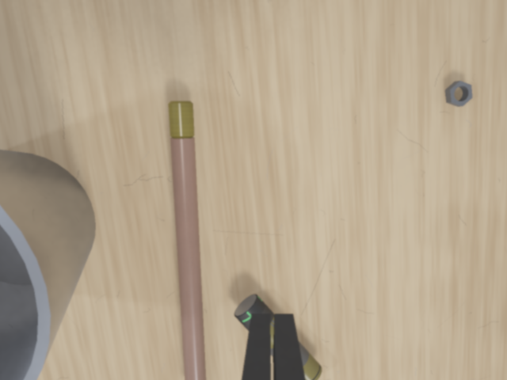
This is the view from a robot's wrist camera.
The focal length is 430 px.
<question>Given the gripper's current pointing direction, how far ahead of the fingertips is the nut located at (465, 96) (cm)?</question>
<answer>The nut located at (465, 96) is 11.1 cm ahead.</answer>
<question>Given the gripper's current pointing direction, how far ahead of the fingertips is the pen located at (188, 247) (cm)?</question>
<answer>The pen located at (188, 247) is 7.0 cm ahead.</answer>
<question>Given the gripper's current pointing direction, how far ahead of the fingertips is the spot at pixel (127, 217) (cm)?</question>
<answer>The spot at pixel (127, 217) is 8.1 cm ahead.</answer>
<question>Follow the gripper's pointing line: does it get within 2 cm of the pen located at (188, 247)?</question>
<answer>no</answer>
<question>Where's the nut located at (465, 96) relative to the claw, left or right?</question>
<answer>Going by the photo, right.</answer>
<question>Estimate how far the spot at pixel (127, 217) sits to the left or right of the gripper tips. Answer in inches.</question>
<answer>Roughly 2.5 in left for the spot at pixel (127, 217).</answer>
